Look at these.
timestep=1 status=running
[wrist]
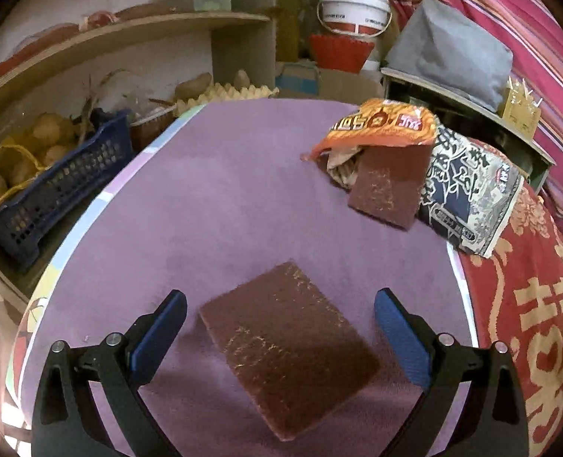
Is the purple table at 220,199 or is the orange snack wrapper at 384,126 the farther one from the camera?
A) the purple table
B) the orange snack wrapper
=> A) the purple table
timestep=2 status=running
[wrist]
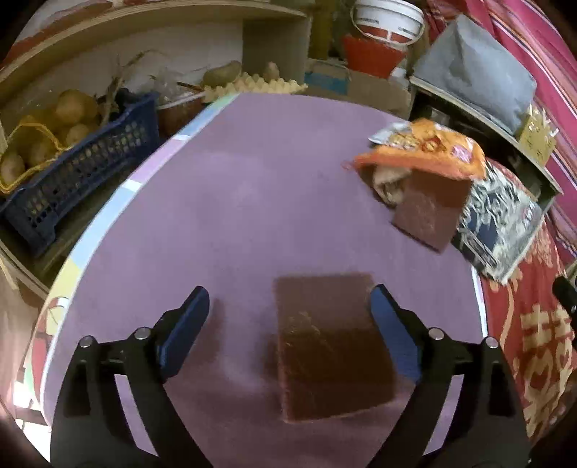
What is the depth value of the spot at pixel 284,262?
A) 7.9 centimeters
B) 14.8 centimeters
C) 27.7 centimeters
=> B) 14.8 centimeters
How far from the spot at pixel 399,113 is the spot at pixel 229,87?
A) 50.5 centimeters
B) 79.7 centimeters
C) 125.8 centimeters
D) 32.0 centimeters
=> A) 50.5 centimeters
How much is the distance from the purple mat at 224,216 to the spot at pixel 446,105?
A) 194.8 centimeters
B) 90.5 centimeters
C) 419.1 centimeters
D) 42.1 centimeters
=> B) 90.5 centimeters
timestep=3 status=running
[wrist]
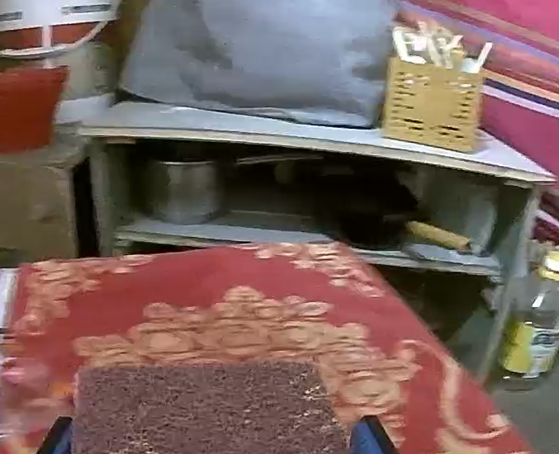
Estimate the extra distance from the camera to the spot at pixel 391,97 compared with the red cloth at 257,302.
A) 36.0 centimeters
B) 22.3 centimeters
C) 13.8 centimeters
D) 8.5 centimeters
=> A) 36.0 centimeters
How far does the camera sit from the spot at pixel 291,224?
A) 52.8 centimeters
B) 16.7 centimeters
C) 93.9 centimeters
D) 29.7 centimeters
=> C) 93.9 centimeters
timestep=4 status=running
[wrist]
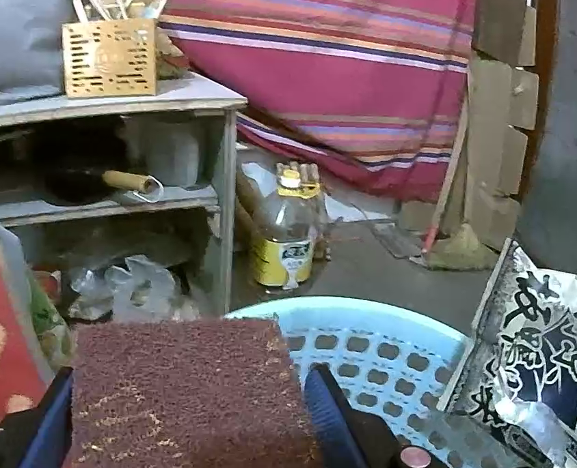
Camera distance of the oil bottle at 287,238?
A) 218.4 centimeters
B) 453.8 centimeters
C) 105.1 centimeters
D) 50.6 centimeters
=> C) 105.1 centimeters
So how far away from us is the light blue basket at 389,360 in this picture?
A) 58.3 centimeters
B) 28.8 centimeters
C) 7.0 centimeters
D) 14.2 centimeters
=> B) 28.8 centimeters
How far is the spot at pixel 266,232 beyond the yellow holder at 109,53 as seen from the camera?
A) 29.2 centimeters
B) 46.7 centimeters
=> B) 46.7 centimeters
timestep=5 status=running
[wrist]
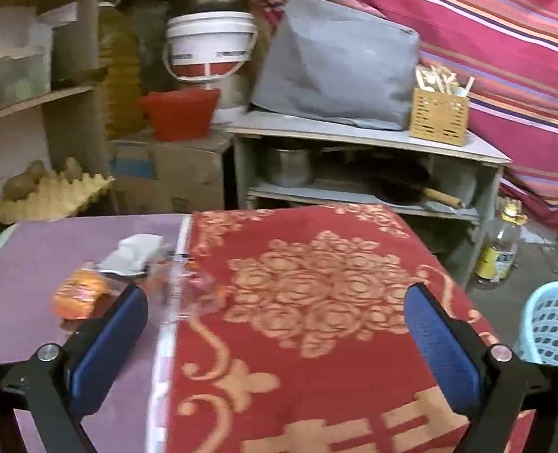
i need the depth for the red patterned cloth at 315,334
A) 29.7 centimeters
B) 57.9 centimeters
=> A) 29.7 centimeters
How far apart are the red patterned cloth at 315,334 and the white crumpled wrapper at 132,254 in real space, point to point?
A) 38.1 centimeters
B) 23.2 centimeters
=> B) 23.2 centimeters
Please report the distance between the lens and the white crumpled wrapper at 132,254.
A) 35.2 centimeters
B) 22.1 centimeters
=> A) 35.2 centimeters
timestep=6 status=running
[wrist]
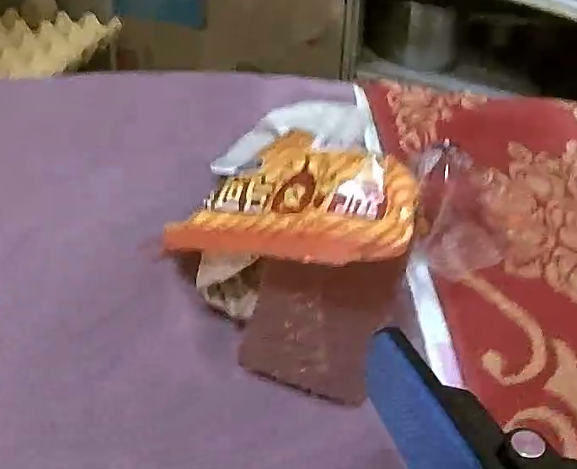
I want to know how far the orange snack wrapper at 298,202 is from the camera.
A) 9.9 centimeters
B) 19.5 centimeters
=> B) 19.5 centimeters
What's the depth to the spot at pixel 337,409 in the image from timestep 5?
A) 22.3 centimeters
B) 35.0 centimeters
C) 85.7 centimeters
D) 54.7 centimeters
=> A) 22.3 centimeters
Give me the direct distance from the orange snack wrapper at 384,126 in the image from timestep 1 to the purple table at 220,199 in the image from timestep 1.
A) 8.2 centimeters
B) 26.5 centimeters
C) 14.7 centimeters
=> C) 14.7 centimeters
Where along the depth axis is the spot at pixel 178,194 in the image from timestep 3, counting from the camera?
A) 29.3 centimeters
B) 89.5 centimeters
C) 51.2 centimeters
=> B) 89.5 centimeters
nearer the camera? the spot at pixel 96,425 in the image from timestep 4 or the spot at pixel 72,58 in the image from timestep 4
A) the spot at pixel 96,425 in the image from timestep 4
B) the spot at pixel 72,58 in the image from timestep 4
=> A) the spot at pixel 96,425 in the image from timestep 4
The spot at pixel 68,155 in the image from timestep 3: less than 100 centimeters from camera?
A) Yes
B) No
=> A) Yes
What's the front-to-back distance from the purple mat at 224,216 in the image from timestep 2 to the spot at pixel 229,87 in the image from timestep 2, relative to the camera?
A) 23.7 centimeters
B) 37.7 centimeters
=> B) 37.7 centimeters
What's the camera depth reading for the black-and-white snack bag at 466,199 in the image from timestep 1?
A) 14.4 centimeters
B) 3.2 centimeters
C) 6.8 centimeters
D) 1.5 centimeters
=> A) 14.4 centimeters
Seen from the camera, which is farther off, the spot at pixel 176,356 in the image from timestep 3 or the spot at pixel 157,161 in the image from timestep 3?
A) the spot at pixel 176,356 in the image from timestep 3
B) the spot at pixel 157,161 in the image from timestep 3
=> B) the spot at pixel 157,161 in the image from timestep 3
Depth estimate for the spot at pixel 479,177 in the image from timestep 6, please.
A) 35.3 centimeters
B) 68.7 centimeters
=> A) 35.3 centimeters
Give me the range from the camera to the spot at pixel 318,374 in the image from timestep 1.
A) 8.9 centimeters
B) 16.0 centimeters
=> A) 8.9 centimeters
